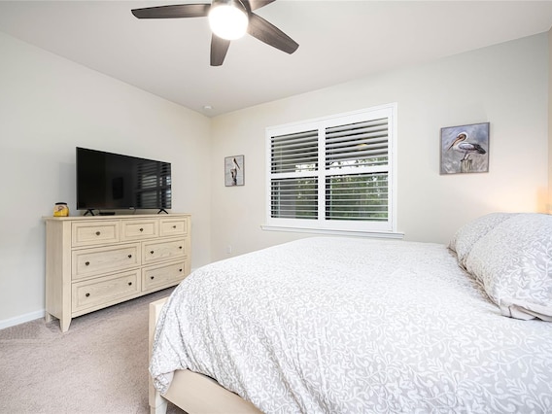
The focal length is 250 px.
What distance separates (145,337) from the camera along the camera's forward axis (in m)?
2.01

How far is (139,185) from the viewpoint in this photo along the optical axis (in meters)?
2.85

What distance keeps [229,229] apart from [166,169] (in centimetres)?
132

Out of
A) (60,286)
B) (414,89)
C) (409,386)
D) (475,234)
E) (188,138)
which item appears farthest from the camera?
(188,138)

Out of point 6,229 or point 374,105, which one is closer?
point 6,229

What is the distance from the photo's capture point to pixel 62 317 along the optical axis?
6.67ft

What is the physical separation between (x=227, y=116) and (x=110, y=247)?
2576 millimetres

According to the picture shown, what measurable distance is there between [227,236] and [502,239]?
3390mm

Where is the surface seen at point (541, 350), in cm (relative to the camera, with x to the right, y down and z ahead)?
(63, 34, 61)

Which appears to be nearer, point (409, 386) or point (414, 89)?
point (409, 386)

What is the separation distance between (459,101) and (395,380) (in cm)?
276

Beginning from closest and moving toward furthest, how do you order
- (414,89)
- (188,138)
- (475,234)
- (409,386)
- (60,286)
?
(409,386)
(475,234)
(60,286)
(414,89)
(188,138)

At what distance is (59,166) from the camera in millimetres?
2430

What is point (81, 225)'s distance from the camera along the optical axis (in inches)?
84.3

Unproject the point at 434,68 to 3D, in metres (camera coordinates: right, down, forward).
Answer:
(1.61, -1.41, 2.57)

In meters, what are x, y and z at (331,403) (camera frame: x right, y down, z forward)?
(0.16, 0.56, 0.72)

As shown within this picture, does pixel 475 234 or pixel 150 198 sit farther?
pixel 150 198

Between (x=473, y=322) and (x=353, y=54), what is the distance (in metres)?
2.54

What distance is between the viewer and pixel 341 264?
133 centimetres

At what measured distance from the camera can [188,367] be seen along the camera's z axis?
107 centimetres

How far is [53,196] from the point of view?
2392 millimetres

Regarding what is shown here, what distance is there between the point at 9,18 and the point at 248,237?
3.19m

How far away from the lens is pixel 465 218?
2460 millimetres
